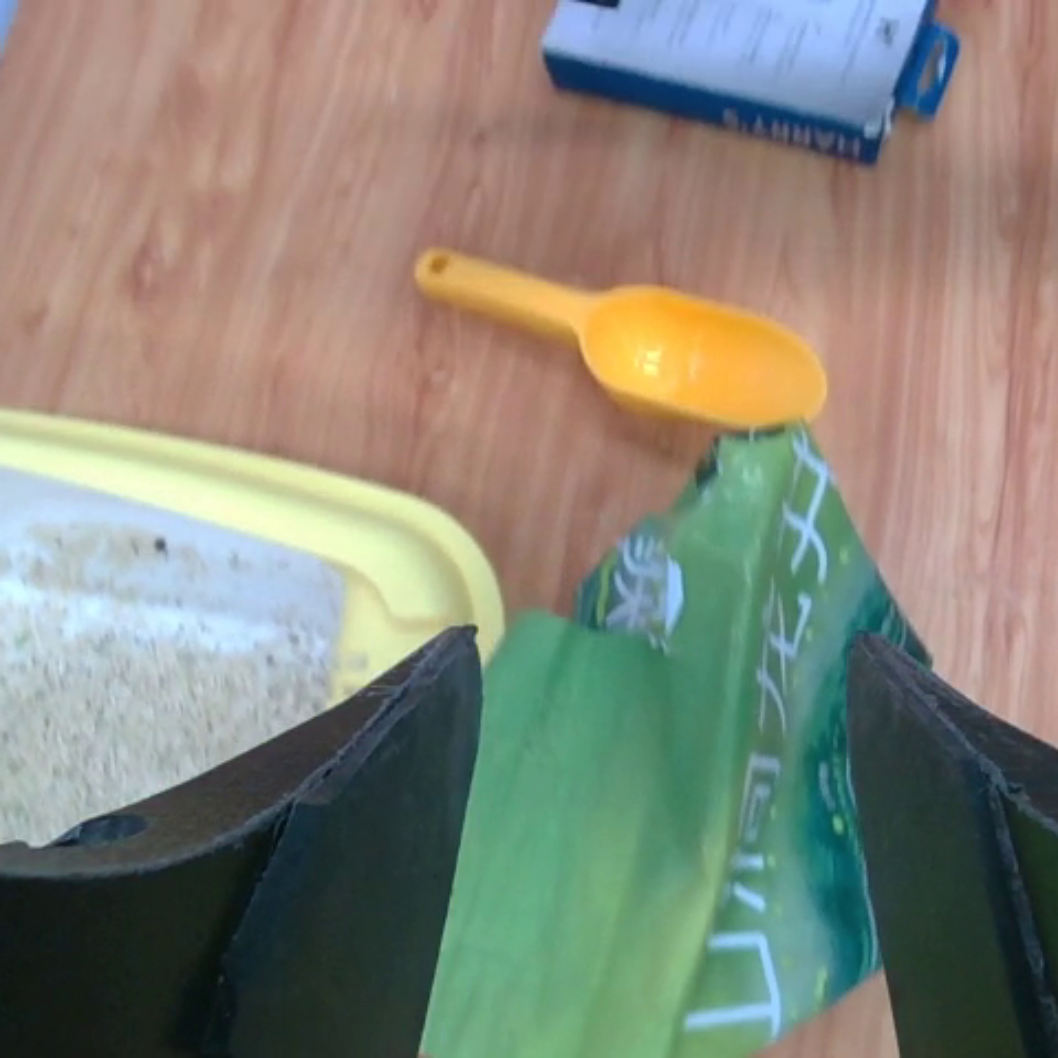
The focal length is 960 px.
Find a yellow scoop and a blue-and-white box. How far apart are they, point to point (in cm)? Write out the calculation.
Yellow scoop: at (688, 358), depth ≈ 46.2 cm
Blue-and-white box: at (799, 71), depth ≈ 48.2 cm
Offset in the image plane ≈ 16.0 cm
Depth offset = 48.2 − 46.2 = 2.0 cm
Total distance = √(offset in the image plane² + depth offset²) = √(16.0² + 2.0²) = 16.1 cm
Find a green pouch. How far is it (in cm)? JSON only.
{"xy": [662, 920], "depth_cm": 24.2}
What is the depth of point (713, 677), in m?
0.253
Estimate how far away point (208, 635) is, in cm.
48.6
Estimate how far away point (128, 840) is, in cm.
6.8
